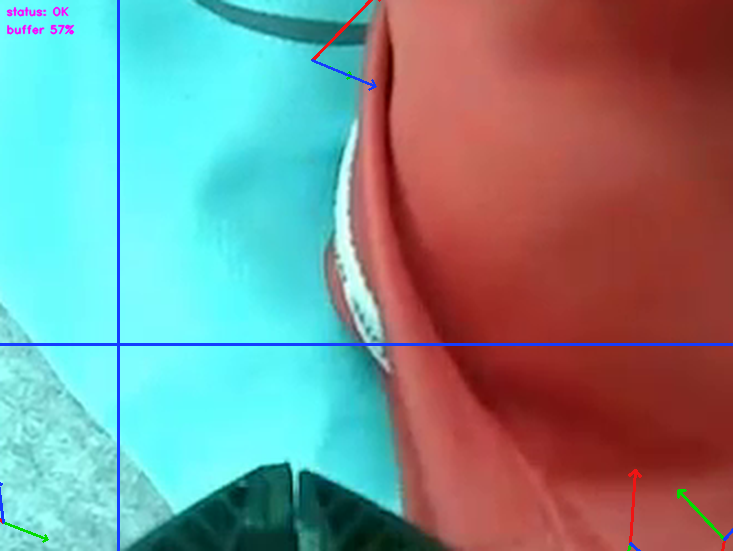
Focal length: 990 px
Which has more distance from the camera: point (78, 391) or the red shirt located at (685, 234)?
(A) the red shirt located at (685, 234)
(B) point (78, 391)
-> B
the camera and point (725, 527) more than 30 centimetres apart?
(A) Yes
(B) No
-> B
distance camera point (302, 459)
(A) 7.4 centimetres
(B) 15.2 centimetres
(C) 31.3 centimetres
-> B
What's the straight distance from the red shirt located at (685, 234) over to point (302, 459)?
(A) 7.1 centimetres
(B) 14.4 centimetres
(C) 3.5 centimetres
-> A
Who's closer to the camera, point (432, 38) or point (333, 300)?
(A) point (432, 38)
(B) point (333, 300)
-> A
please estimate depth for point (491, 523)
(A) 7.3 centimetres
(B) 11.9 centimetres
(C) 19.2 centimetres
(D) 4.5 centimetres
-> B
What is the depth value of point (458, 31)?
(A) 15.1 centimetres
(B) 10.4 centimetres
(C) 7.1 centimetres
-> B
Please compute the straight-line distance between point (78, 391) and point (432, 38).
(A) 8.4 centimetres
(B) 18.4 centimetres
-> A
